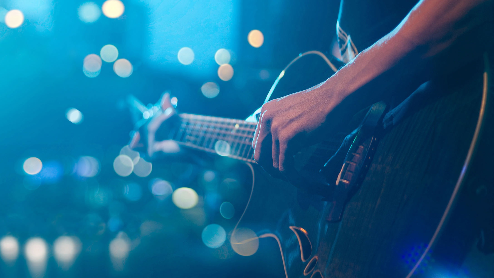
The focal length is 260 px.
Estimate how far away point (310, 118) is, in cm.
30.2
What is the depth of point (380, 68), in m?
0.264
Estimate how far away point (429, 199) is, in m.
0.236
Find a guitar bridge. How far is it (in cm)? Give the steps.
Location: (355, 162)
Opposite edges: (331, 221), (381, 102)
Span in pixels = sqrt((381 - 331)**2 + (221 - 102)**2) = 129 px
Physical span ~ 15.0 cm
Distance = focal length * physical span / span in pixels = 260 * 15.0 / 129 = 30.2 cm
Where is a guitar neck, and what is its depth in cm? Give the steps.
Location: (216, 135)
Opposite edges: (177, 128), (251, 142)
Span in pixels = sqrt((251 - 177)**2 + (142 - 128)**2) = 75 px
Physical span ~ 16.0 cm
Distance = focal length * physical span / span in pixels = 260 * 16.0 / 75 = 55.5 cm
